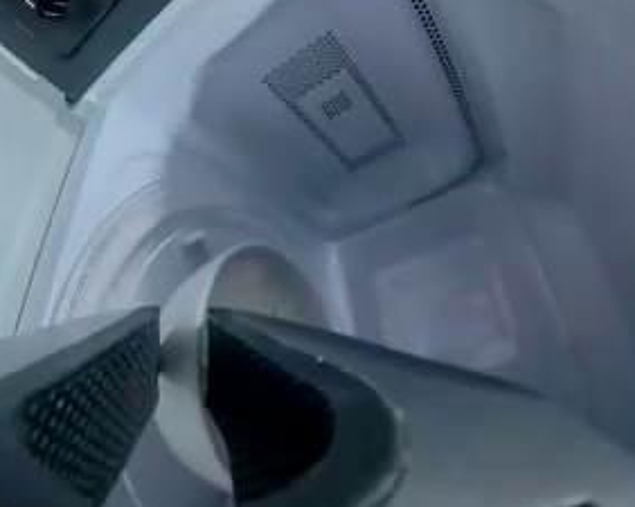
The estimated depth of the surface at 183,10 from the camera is 13 centimetres.
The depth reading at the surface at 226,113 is 19 centimetres.
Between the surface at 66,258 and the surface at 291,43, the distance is 16 centimetres.
